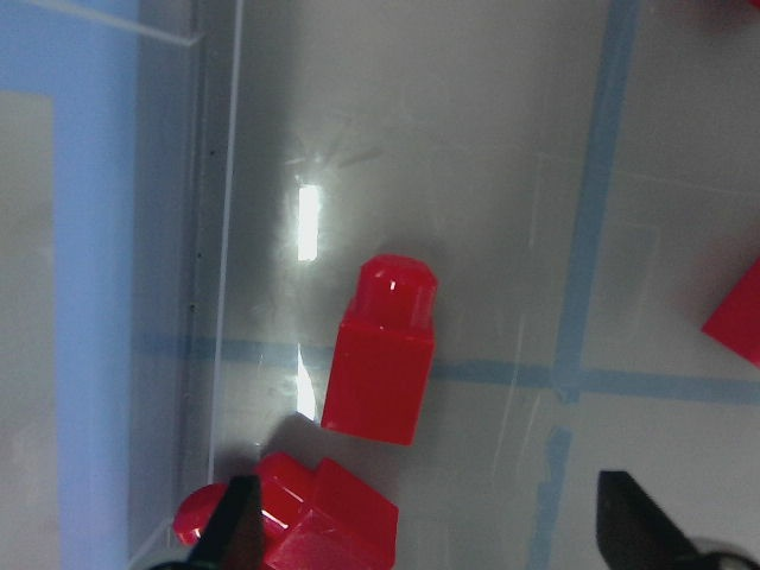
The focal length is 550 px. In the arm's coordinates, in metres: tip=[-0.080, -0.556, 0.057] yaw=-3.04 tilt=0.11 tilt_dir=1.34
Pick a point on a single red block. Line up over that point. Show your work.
Single red block: at (380, 356)
Spot straight below the gripper: (420, 399)
Gap right in the image: about -0.014 m
Gap up in the image: about 0.033 m
Image right, in the arm's axes = (cos(yaw), sin(yaw)) = (cos(-3.04), sin(-3.04)) = (-0.995, -0.101)
Image up, in the arm's axes = (-sin(yaw), cos(yaw)) = (0.101, -0.995)
Move = gap right * image right + gap up * image up = -0.014 * (-0.995, -0.101) + 0.033 * (0.101, -0.995) = (0.017, -0.031) m
Target = tip + move = (-0.080, -0.556) + (0.017, -0.031) = (-0.063, -0.587) m
Length of the move = sqrt(0.017^2 + (-0.031)^2) = 0.035 m
Already lined up (within 0.02 m)? 0.035 >= 0.02, so no
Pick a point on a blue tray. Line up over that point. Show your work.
Blue tray: at (70, 298)
Spot straight below the gripper: (420, 399)
Gap right in the image: about -0.097 m
Gap up in the image: about 0.058 m
Image right, in the arm's axes = (cos(yaw), sin(yaw)) = (cos(-3.04), sin(-3.04)) = (-0.995, -0.101)
Image up, in the arm's axes = (-sin(yaw), cos(yaw)) = (0.101, -0.995)
Move = gap right * image right + gap up * image up = -0.097 * (-0.995, -0.101) + 0.058 * (0.101, -0.995) = (0.102, -0.048) m
Target = tip + move = (-0.080, -0.556) + (0.102, -0.048) = (0.022, -0.604) m
Length of the move = sqrt(0.102^2 + (-0.048)^2) = 0.113 m
Already lined up (within 0.02 m)? 0.113 >= 0.02, so no
